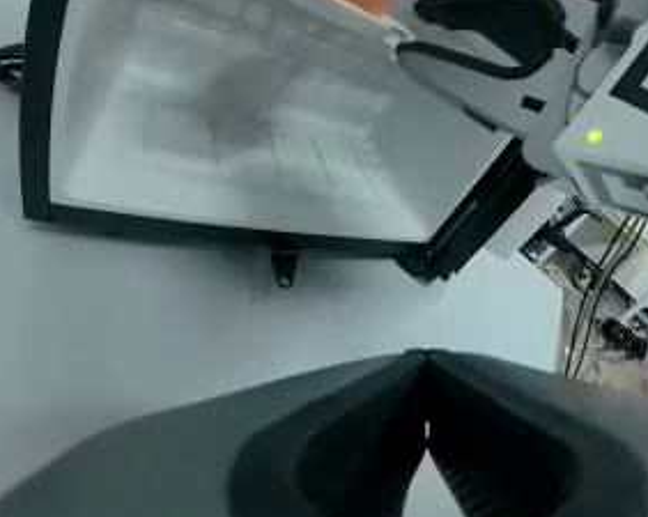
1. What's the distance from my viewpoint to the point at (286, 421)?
The camera is 0.077 metres from the point at (286, 421).
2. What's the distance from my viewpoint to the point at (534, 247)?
The camera is 2.346 metres from the point at (534, 247).
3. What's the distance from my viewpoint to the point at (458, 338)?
The camera is 0.401 metres from the point at (458, 338).
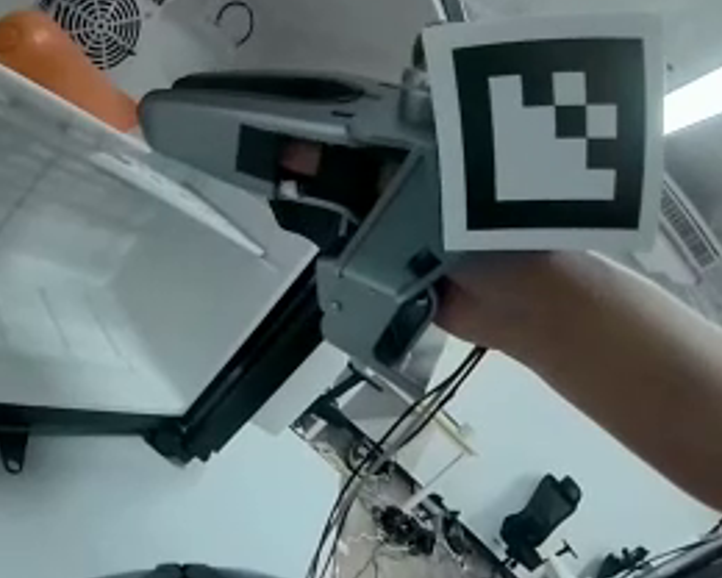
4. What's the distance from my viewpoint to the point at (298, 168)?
The camera is 0.162 metres from the point at (298, 168).
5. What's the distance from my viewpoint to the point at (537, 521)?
The camera is 3.383 metres from the point at (537, 521).
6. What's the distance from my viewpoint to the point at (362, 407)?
The camera is 3.221 metres from the point at (362, 407).
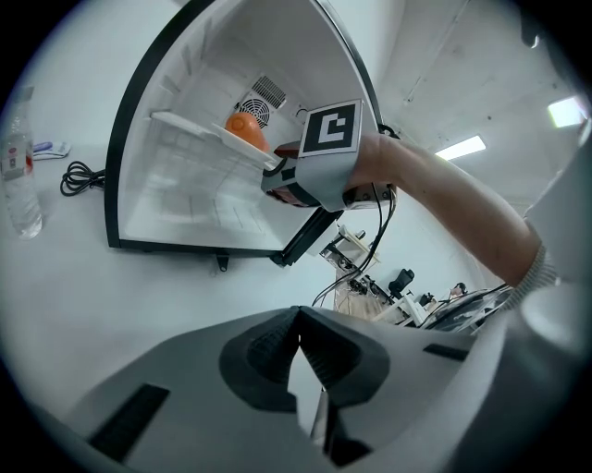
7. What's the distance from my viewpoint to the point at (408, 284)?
The camera is 2.914 metres from the point at (408, 284).
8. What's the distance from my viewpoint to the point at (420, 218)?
The camera is 2.894 metres from the point at (420, 218).
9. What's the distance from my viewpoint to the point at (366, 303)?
The camera is 2.711 metres from the point at (366, 303).
